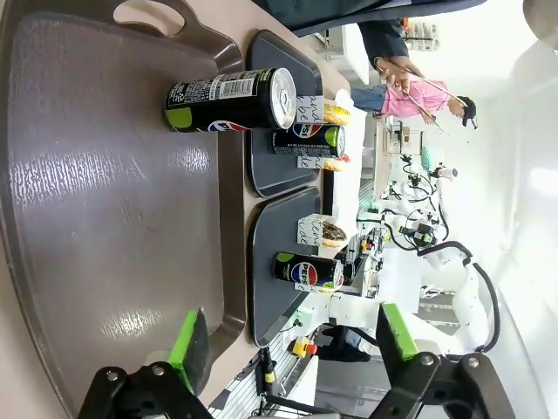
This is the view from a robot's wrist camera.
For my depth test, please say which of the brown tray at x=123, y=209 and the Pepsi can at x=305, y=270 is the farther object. Pepsi can
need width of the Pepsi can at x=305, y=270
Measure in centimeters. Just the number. 5.0
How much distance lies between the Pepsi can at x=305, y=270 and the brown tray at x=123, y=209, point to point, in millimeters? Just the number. 347
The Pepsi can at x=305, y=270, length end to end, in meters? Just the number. 0.123
